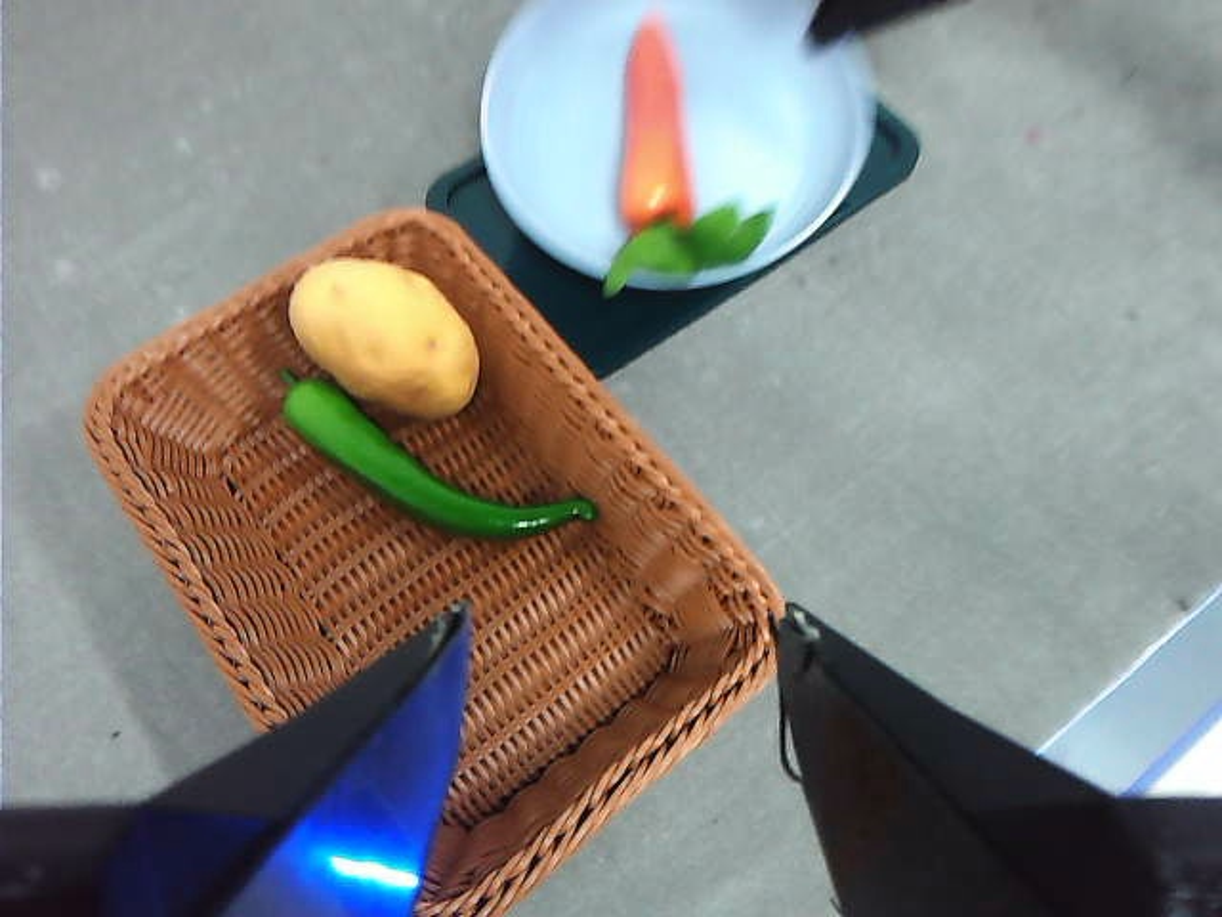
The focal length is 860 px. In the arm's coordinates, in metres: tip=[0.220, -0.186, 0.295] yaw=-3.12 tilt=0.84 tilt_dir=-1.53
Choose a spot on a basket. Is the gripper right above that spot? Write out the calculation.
Basket: at (182, 554)
Going straight down, the gripper lands at: (642, 833)
Error right in the picture ≈ -0.190 m
Error up in the picture ≈ 0.102 m
Picture right, in the arm's axes = (cos(yaw), sin(yaw)) = (cos(-3.12), sin(-3.12)) = (-1.000, -0.022)
Picture up, in the arm's axes = (-sin(yaw), cos(yaw)) = (0.022, -1.000)
Move = error right × picture right + error up × picture up = -0.190 × (-1.000, -0.022) + 0.102 × (0.022, -1.000) = (0.192, -0.098) m
New position = tip + move = (0.220, -0.186) + (0.192, -0.098) = (0.412, -0.284) m
Distance to move = √(0.192² + (-0.098)²) = 0.216 m
Lined up (within 0.02 m)? 0.216 ≥ 0.02, so no
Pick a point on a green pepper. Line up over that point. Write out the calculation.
Green pepper: at (411, 480)
Going straight down, the gripper lands at: (642, 833)
Error right in the picture ≈ -0.105 m
Error up in the picture ≈ 0.146 m
Picture right, in the arm's axes = (cos(yaw), sin(yaw)) = (cos(-3.12), sin(-3.12)) = (-1.000, -0.022)
Picture up, in the arm's axes = (-sin(yaw), cos(yaw)) = (0.022, -1.000)
Move = error right × picture right + error up × picture up = -0.105 × (-1.000, -0.022) + 0.146 × (0.022, -1.000) = (0.108, -0.144) m
New position = tip + move = (0.220, -0.186) + (0.108, -0.144) = (0.328, -0.330) m
Distance to move = √(0.108² + (-0.144)²) = 0.180 m
Already lined up (within 0.02 m)? 0.180 ≥ 0.02, so no
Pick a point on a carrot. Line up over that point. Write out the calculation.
Carrot: at (653, 125)
Going straight down, the gripper lands at: (642, 833)
Error right in the picture ≈ 0.011 m
Error up in the picture ≈ 0.377 m
Picture right, in the arm's axes = (cos(yaw), sin(yaw)) = (cos(-3.12), sin(-3.12)) = (-1.000, -0.022)
Picture up, in the arm's axes = (-sin(yaw), cos(yaw)) = (0.022, -1.000)
Move = error right × picture right + error up × picture up = 0.011 × (-1.000, -0.022) + 0.377 × (0.022, -1.000) = (-0.003, -0.377) m
New position = tip + move = (0.220, -0.186) + (-0.003, -0.377) = (0.217, -0.563) m
Distance to move = √((-0.003)² + (-0.377)²) = 0.377 m
Already lined up (within 0.02 m)? 0.377 ≥ 0.02, so no
